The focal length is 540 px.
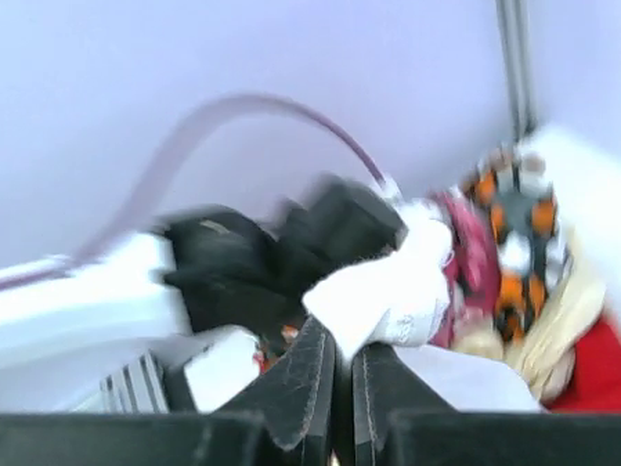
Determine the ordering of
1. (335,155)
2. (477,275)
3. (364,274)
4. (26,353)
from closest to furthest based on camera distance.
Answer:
(364,274), (26,353), (477,275), (335,155)

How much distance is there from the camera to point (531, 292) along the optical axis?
0.480 metres

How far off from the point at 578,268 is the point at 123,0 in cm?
54.3

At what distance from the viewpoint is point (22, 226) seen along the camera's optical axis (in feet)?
2.199

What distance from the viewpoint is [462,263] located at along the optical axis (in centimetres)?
46.6

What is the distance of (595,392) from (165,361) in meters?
0.615

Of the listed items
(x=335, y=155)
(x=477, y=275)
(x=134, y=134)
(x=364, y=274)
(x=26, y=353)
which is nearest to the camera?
(x=364, y=274)

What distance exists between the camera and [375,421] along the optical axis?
74 mm

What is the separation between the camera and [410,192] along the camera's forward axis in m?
0.884

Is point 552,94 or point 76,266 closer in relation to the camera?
point 76,266

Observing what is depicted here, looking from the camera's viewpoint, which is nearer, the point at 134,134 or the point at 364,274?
the point at 364,274

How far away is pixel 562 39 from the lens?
720 mm

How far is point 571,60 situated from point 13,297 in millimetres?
718

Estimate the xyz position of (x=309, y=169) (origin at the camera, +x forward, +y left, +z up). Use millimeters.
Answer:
(784, 0, 90)

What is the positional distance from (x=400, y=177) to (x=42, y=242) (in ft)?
1.678

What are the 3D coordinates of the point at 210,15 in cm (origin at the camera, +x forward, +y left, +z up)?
(62.7, 11.0, 24.3)

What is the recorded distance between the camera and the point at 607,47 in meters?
0.653

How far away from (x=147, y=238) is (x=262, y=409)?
0.320 meters

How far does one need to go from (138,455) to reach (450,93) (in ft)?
2.757

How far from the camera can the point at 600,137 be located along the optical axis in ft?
2.484

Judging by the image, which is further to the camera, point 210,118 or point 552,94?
point 552,94

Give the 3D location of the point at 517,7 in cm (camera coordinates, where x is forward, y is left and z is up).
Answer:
(75.4, -29.4, 31.9)

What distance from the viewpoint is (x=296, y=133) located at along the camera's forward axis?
747mm
